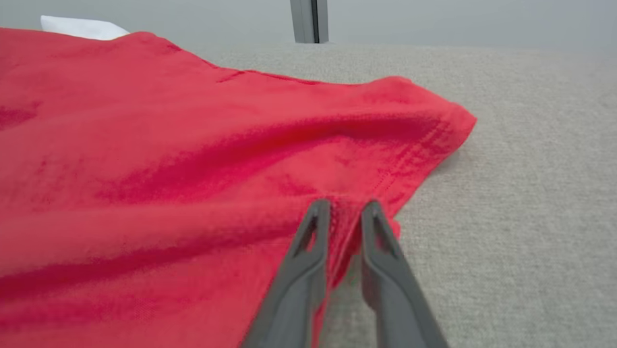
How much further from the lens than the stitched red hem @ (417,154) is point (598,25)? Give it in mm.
336
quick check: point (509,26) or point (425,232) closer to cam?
point (425,232)
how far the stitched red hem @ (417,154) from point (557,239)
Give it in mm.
79
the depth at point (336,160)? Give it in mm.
168
